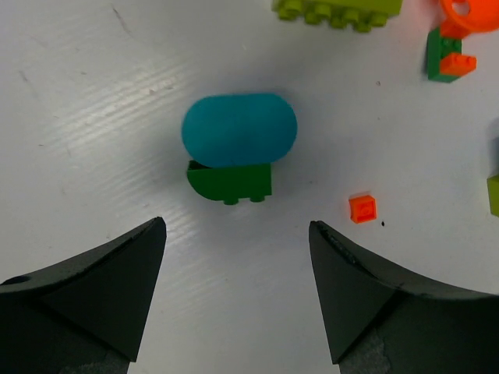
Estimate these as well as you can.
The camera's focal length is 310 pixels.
**Question:** If x-coordinates increased from the right edge toward the left edge, would the green brick @ x=493, y=182 have a lower x-coordinate than the teal oval lego @ x=229, y=130? Answer in JSON.
**Answer:** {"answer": "yes"}

**Question:** Is pulling the teal oval lego @ x=229, y=130 to the left in the photo a way to move it away from the green brick @ x=493, y=182? Answer in JSON.
**Answer:** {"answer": "yes"}

